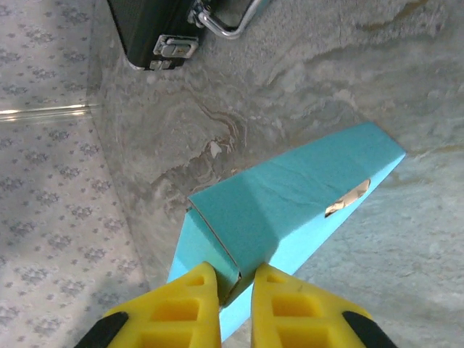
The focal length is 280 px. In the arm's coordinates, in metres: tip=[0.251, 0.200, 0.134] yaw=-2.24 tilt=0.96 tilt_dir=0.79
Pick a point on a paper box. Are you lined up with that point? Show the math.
Paper box: pixel (290, 196)
Where the gripper would land, going straight down: (290, 253)
Offset right in the image ≈ -0.003 m
Offset up in the image ≈ 0.023 m
Image right, in the arm's axes = (cos(yaw), sin(yaw)) = (cos(-2.24), sin(-2.24)) = (-0.620, -0.784)
Image up, in the arm's axes = (-sin(yaw), cos(yaw)) = (0.784, -0.620)
Move = offset right × image right + offset up × image up = -0.003 × (-0.620, -0.784) + 0.023 × (0.784, -0.620) = (0.020, -0.012) m
New position = tip + move = (0.251, 0.200) + (0.020, -0.012) = (0.271, 0.188) m
Length of the move = √(0.020² + (-0.012)²) = 0.023 m
Lined up (within 0.02 m)? 0.023 ≥ 0.02, so no
